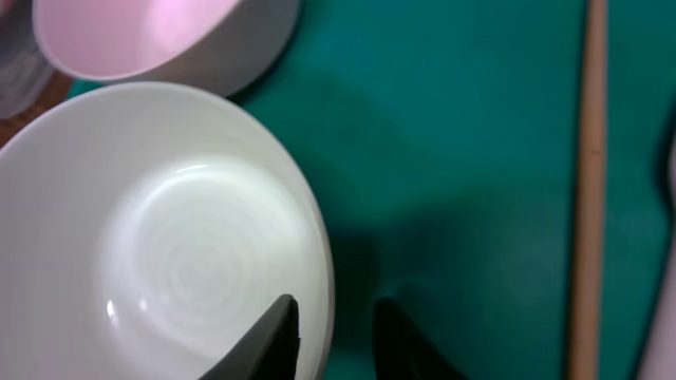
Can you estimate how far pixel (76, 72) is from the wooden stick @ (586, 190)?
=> 19.5 cm
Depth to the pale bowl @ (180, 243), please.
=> 13.2 cm
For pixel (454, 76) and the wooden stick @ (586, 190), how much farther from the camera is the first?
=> 2.4 cm
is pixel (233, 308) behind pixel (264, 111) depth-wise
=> nope
